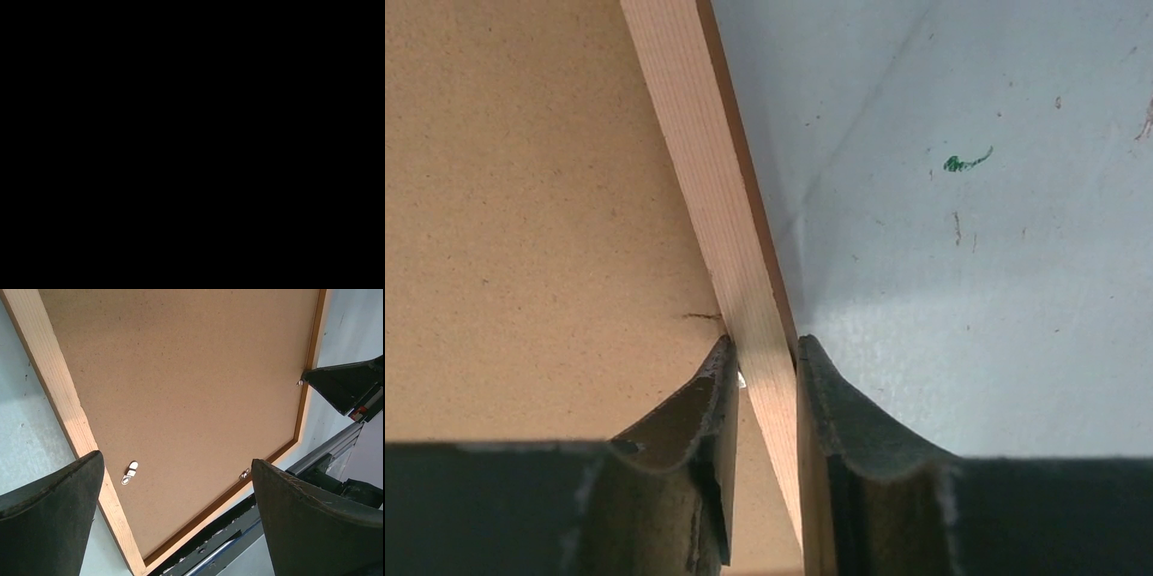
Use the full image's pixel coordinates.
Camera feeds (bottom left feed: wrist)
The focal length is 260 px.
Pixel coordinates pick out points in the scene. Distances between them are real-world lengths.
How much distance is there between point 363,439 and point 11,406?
90.1 centimetres

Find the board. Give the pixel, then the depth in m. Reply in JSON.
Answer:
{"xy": [187, 367], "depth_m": 0.227}

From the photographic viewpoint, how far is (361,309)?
0.44 meters

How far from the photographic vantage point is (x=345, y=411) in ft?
1.07

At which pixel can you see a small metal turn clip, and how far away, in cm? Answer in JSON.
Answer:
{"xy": [129, 471], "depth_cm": 23.1}

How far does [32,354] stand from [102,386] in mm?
49

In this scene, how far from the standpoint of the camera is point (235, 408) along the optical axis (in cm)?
30.3

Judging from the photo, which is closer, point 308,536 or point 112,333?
point 308,536

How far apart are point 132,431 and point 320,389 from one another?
10.35 inches

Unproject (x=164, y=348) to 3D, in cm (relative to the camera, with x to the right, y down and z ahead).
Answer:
(-2.1, -6.6, 20.3)

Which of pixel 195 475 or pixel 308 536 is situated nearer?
pixel 308 536

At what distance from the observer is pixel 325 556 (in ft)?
0.25

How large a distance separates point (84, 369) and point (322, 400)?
0.45 meters

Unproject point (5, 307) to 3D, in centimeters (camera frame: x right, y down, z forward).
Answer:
(-9.8, -6.6, 13.0)

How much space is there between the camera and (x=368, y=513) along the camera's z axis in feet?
0.24

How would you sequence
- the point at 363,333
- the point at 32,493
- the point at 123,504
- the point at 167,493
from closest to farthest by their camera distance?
the point at 32,493 → the point at 123,504 → the point at 167,493 → the point at 363,333

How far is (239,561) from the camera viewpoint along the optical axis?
1.742 ft

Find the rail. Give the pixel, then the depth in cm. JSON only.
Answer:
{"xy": [64, 402], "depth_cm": 16.2}

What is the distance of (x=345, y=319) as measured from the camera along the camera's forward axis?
0.41 m

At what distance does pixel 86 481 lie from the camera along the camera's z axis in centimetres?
12.2
